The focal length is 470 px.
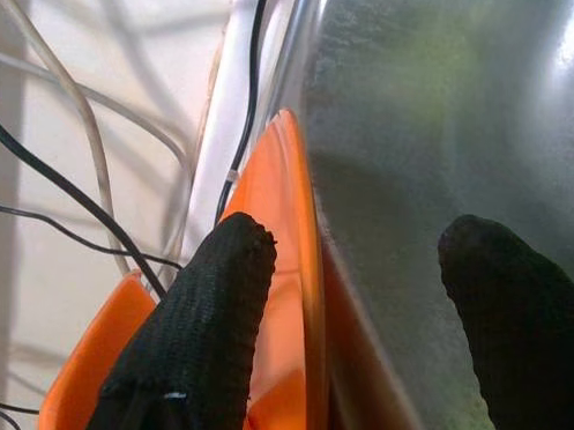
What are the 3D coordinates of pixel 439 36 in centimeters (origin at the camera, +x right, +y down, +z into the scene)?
(9.0, -10.6, 26.9)

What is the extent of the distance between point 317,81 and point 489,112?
10.7 centimetres

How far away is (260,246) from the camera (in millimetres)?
97

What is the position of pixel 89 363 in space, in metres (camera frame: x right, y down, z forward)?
(-0.059, 0.045, 0.146)

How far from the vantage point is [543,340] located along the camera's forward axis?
6.7cm

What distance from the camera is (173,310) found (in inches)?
2.85

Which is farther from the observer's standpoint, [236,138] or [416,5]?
[236,138]

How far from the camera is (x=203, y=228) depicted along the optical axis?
431 mm

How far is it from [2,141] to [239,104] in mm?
166

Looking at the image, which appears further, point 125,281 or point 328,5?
point 328,5

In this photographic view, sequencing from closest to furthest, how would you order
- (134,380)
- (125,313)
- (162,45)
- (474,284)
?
(134,380), (474,284), (125,313), (162,45)

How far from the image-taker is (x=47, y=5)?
0.34 metres

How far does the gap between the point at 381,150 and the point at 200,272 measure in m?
0.18

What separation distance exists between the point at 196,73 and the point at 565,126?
272mm

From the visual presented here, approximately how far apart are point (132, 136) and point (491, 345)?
1.199 ft

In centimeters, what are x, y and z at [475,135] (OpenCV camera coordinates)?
(11.1, -4.7, 26.8)

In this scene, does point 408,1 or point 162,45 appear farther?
point 162,45

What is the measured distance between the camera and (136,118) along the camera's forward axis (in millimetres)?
363

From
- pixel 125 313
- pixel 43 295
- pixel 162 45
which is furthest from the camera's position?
pixel 43 295

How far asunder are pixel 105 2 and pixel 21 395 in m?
0.40

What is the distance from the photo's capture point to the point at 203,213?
1.400ft

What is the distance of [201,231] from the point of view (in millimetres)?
433

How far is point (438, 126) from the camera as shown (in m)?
0.27
